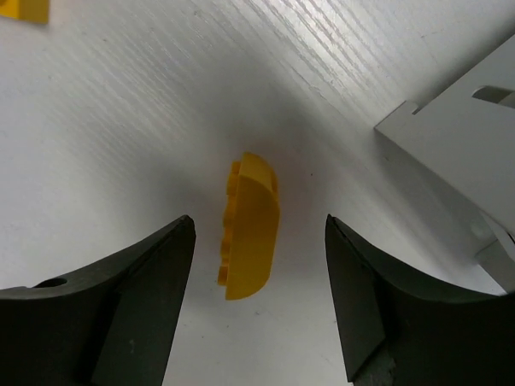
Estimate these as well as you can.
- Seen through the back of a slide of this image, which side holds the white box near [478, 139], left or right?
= left
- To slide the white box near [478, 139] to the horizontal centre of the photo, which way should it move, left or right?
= left
